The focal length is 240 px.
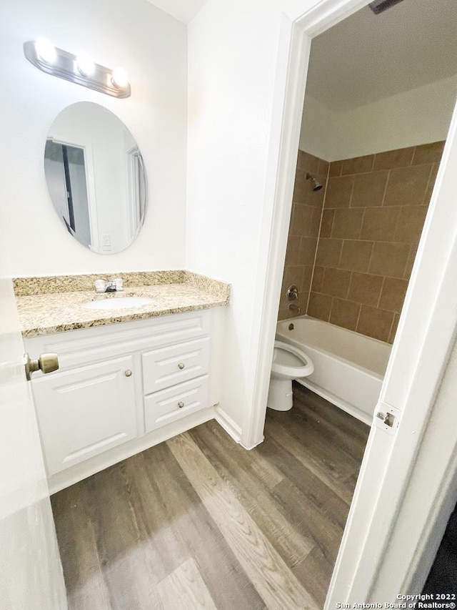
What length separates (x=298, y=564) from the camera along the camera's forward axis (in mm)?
942

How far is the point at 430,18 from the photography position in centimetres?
126

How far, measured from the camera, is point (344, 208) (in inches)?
90.0

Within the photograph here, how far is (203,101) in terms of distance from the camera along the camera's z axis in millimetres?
1445

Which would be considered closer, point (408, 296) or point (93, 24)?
point (408, 296)

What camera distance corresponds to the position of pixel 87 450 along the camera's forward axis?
1.18 meters

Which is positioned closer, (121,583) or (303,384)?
(121,583)

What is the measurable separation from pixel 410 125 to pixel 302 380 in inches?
86.2

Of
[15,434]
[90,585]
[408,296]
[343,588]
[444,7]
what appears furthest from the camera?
[444,7]

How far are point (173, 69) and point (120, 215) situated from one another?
963mm

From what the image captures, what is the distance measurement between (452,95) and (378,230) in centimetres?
94

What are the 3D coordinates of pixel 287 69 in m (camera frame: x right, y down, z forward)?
(0.23, -0.94, 0.95)

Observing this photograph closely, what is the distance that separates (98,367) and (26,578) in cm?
88

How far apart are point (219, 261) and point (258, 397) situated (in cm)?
84

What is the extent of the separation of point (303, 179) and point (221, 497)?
2423mm

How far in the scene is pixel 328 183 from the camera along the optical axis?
93.3 inches

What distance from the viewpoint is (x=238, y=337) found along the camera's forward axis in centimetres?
144

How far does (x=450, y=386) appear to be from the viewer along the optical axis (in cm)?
40

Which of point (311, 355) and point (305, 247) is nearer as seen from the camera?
point (311, 355)

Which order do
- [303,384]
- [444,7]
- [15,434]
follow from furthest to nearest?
[303,384]
[444,7]
[15,434]

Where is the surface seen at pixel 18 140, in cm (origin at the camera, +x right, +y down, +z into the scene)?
(-103, -80, 117)

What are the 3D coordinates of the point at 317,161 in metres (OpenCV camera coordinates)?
(0.83, -1.34, 2.24)

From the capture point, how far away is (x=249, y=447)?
4.76 feet
